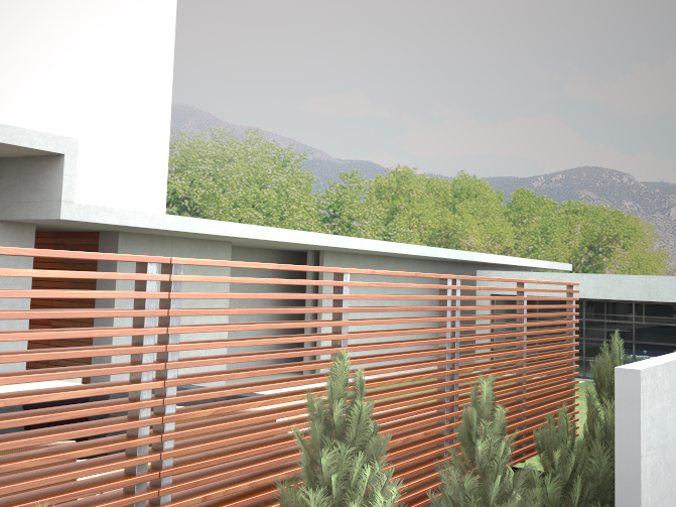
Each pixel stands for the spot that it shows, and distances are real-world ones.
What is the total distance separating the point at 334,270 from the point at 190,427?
5.20ft

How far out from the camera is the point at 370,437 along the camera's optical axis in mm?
4341

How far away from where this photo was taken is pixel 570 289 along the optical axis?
1063cm

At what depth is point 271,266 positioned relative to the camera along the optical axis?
16.8 ft

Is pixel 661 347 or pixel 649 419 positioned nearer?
pixel 649 419

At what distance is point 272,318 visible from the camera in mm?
22211

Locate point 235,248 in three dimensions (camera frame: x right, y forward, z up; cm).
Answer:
(-241, 2080, 12)

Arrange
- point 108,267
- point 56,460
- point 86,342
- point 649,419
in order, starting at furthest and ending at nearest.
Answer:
point 86,342 > point 108,267 > point 649,419 > point 56,460

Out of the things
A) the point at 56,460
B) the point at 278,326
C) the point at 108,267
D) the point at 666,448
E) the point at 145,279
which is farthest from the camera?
the point at 108,267

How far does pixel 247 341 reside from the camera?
4.94m

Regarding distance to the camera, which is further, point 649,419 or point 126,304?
point 126,304

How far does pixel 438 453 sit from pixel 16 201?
8.11m

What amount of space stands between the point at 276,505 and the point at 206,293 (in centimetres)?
141

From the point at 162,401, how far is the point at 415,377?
2.88m

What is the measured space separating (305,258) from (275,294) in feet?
60.2

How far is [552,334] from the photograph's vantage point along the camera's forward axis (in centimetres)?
2490

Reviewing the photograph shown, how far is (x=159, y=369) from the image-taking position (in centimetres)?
431

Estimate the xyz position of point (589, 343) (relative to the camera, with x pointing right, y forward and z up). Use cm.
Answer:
(663, 2441, -234)

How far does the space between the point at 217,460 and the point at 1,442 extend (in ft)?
4.71

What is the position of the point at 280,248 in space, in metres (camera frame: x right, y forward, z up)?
(-1.38, 21.30, 0.12)

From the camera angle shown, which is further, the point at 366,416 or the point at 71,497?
the point at 366,416

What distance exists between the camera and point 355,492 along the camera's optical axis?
4.30 meters

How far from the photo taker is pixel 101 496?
415 centimetres
